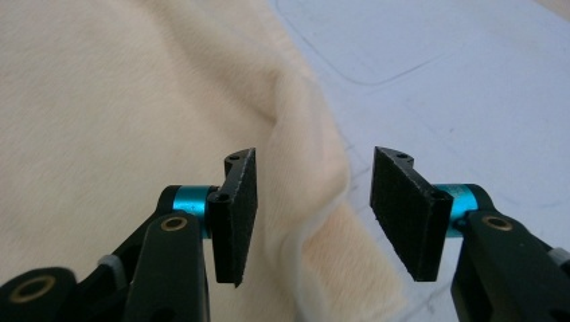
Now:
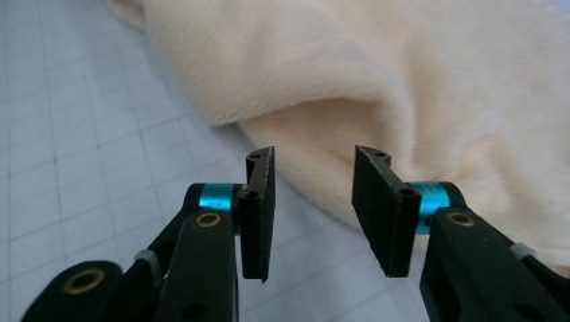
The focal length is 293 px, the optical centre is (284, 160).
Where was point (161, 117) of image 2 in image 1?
[122, 116]
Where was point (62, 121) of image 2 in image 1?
[31, 126]
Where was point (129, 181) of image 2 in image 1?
[95, 172]
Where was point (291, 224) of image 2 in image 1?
hidden
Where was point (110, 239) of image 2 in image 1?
[81, 220]
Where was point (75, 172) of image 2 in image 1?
[47, 168]
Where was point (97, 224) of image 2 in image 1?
[69, 209]
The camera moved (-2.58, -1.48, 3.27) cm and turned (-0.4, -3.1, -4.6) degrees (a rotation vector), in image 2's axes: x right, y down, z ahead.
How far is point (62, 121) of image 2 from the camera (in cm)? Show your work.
In image 1: (31, 126)
Lens distortion: small
Corrected for the turn = (31, 126) rotated by (0.4, 3.1, 4.6) degrees = (61, 107)
Shift in y = 107 - 121 = -14 px
Pixels from centre = 107 - 160 = -53 px
Depth = (focal length * move down - pixels from centre * move ahead) / shift = (293 * (-1.48) - (-53) * 3.27) / (-14) = (-433.64 - (-173.31)) / (-14) = -260.33 / (-14) = 18.6 cm
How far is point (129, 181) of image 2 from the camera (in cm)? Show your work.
In image 1: (95, 172)
Lens distortion: small
Corrected for the turn = (95, 172) rotated by (0.4, 3.1, 4.6) degrees = (116, 156)
Shift in y = 156 - 181 = -25 px
Pixels from centre = 156 - 160 = -4 px
Depth = (focal length * move down - pixels from centre * move ahead) / shift = (293 * (-1.48) - (-4) * 3.27) / (-25) = (-433.64 - (-13.08)) / (-25) = -420.56 / (-25) = 16.8 cm
